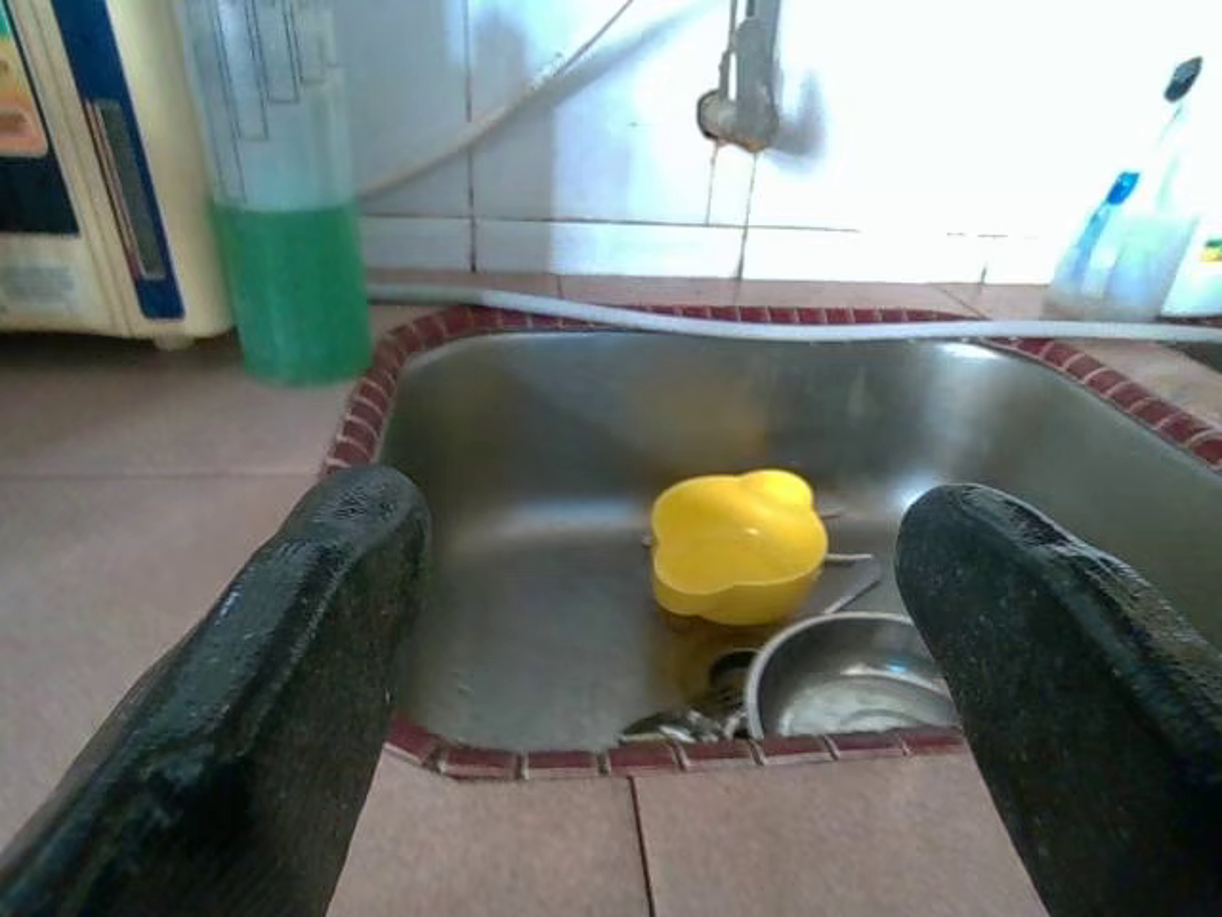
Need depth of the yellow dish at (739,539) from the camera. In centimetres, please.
47.6 cm.
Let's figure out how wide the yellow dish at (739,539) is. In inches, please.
4.1 in.
